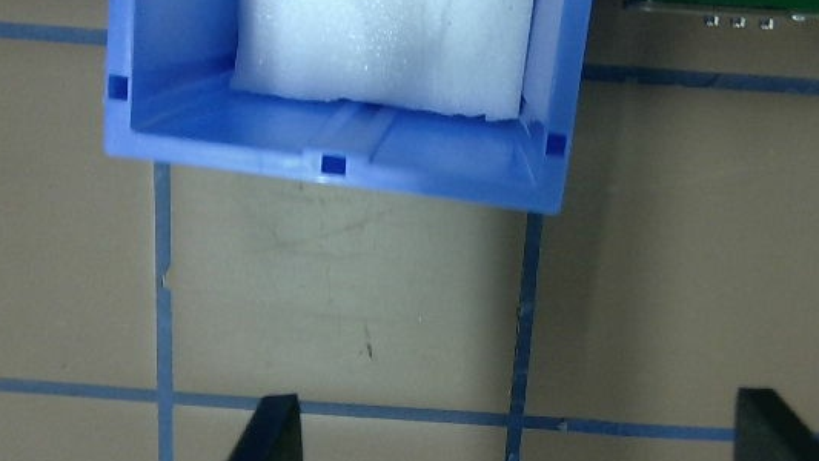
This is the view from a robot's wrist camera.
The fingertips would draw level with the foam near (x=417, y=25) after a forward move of 25.4 centimetres.
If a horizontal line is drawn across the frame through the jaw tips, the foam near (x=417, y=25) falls above it.
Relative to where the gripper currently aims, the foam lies 3.7 centimetres to the left and 10.2 centimetres up.
